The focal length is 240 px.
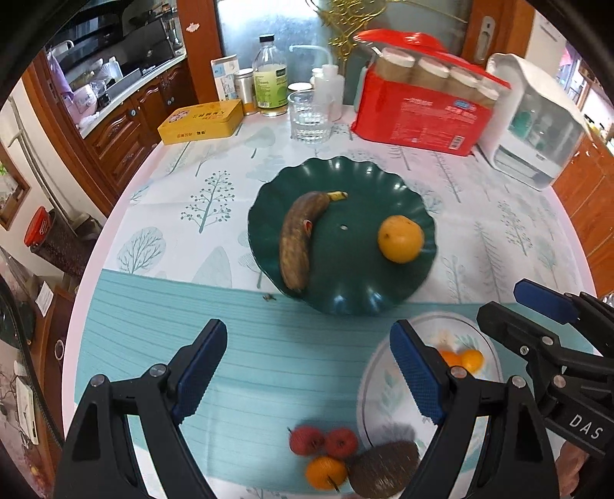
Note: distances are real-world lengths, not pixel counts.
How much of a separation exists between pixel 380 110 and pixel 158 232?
420mm

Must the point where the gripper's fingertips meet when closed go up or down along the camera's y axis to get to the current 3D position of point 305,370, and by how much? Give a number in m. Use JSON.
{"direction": "down", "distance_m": 0.079}

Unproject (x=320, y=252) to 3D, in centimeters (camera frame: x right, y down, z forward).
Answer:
(1.8, -0.9, 28.5)

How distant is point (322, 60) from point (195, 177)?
0.397 metres

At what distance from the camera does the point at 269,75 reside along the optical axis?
372mm

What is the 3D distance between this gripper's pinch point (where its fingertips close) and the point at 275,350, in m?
0.126

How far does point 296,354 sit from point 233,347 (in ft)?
0.227

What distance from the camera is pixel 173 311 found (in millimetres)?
254

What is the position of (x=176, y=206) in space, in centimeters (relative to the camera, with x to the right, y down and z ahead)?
(-20.9, -8.6, 33.3)

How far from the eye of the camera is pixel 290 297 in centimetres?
23.8

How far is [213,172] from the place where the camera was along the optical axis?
14.57 inches

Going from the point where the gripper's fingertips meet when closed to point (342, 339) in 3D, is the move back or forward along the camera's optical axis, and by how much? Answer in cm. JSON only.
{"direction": "forward", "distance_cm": 11.1}

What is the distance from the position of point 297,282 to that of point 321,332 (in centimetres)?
6.1

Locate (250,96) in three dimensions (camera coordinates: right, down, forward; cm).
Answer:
(-12.7, -37.5, 43.6)

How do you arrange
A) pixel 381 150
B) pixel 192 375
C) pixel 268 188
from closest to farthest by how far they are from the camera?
pixel 192 375
pixel 268 188
pixel 381 150

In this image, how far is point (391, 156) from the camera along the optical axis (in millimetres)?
393

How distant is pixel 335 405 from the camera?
8.18 inches

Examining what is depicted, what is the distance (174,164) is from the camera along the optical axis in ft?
1.280

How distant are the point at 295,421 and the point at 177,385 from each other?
0.184m

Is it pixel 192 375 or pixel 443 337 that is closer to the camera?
pixel 192 375

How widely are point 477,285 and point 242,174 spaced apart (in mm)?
400

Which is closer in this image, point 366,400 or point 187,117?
point 366,400

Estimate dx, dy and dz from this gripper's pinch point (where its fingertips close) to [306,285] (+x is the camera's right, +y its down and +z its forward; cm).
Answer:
(0.1, -0.9, 11.6)

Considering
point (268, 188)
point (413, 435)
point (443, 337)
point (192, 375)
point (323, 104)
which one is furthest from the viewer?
point (323, 104)

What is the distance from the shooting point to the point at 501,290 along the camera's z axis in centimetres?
26.3

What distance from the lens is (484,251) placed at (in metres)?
0.295
